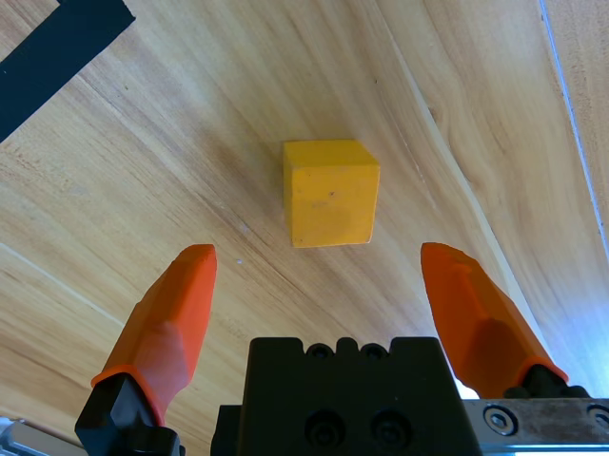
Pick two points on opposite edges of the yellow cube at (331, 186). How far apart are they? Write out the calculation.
True size ≈ 5.2 cm
Edge pixels: (331, 141), (331, 245)
Size in pixels = 245 - 141 = 104 px
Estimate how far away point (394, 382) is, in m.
0.072
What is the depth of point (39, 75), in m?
0.157
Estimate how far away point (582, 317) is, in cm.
30.3
